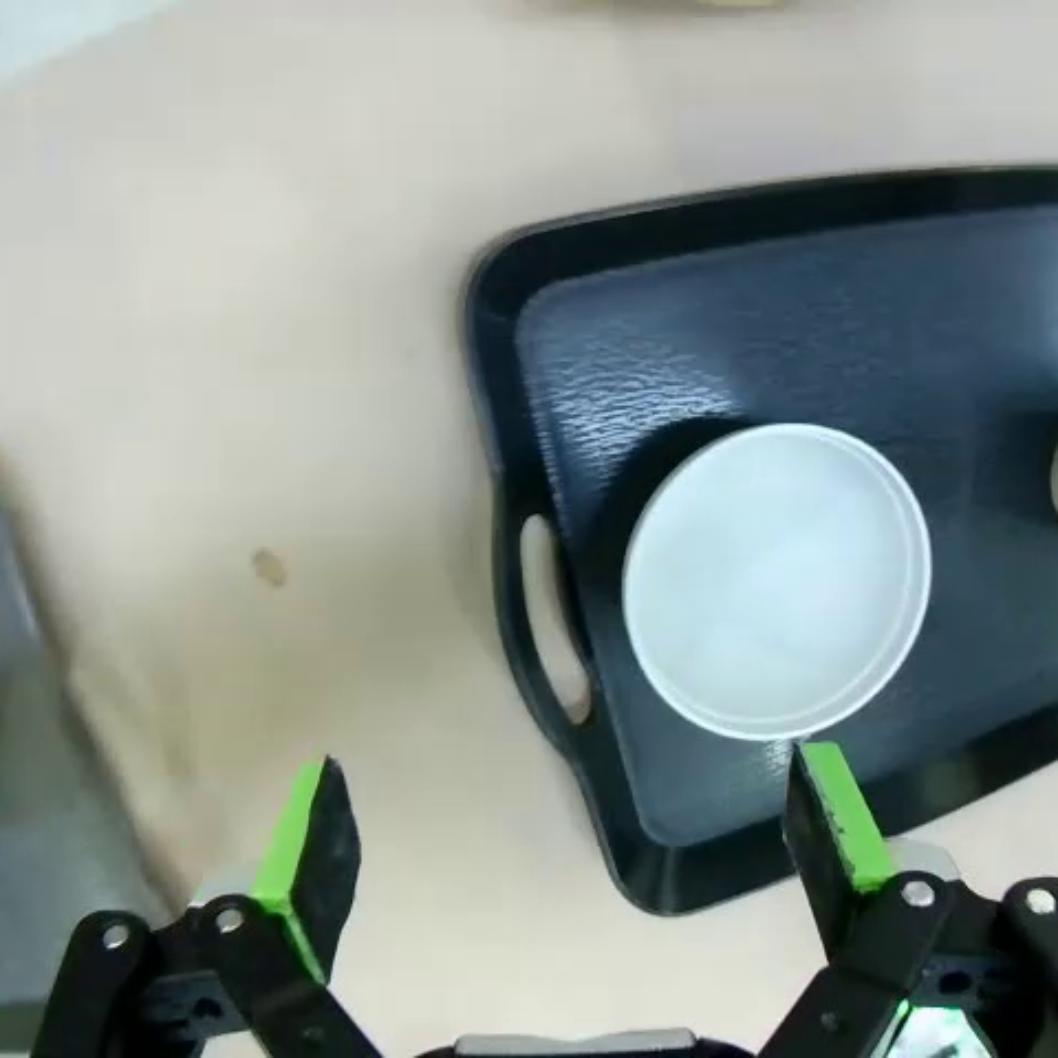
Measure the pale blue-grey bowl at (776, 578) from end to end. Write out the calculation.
Actual span ≈ 11.2 cm
Opposite edges: (776, 424), (776, 739)
Span in pixels = 739 − 424 = 315 px
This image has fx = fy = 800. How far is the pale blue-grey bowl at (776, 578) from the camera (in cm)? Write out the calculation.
Depth = focal length × actual span / span in pixels = 800 × 11.2 / 315 = 28.4 cm
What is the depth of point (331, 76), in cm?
25.8
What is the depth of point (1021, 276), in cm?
32.8
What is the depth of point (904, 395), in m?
0.33
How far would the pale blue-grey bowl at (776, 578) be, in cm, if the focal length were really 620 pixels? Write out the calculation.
Depth = focal length × actual span / span in pixels = 620 × 11.2 / 315 = 22.0 cm
